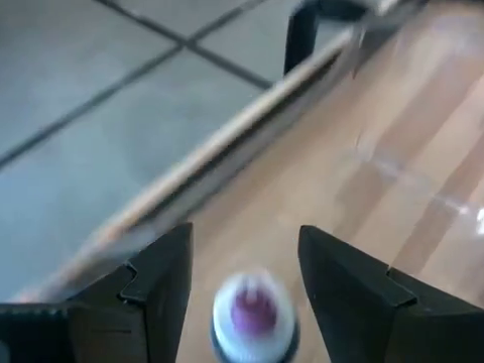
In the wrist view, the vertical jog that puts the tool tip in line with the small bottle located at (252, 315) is 2 cm down.
